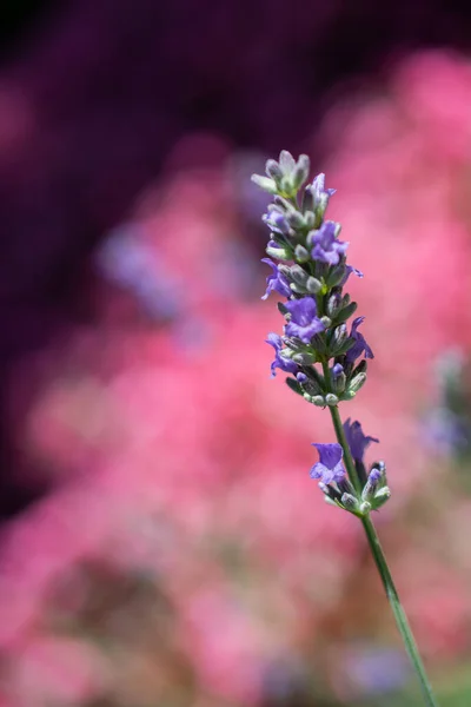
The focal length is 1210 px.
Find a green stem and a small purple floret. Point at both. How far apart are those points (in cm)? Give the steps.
Green stem: at (385, 568), depth ≈ 20.5 cm
Small purple floret: at (358, 343), depth ≈ 22.0 cm
Gap across the image ≈ 3.8 cm
Depth gap = 22.0 − 20.5 = 1.5 cm
Distance = √(gap across the image² + depth gap²) = √(3.8² + 1.5²) = 4.1 cm
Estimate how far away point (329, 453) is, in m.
0.22
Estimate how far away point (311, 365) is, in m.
0.23
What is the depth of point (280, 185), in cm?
21.3
